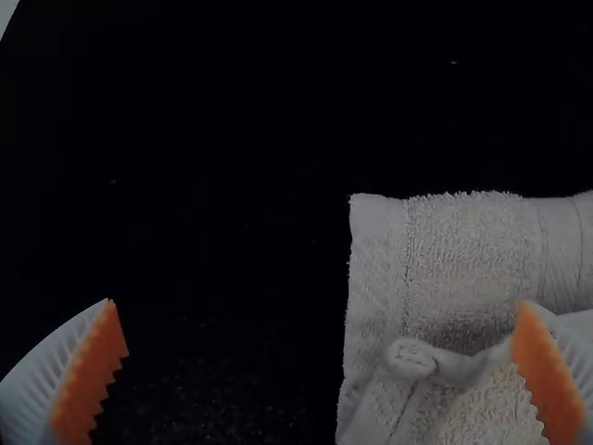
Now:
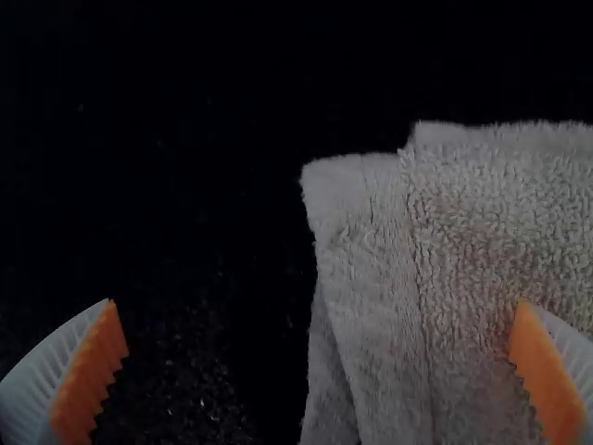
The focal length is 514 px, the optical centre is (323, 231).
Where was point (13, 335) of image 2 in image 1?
hidden
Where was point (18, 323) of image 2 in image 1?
hidden
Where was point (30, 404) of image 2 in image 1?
on the gripper
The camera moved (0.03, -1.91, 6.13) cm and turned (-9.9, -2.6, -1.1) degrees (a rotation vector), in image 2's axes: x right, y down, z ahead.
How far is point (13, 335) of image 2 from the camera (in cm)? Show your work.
Same point in image 1: hidden, so can't triangulate
Depth ≈ 16.0 cm
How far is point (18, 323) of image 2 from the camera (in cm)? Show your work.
Same point in image 1: hidden, so can't triangulate
Depth ≈ 16.0 cm
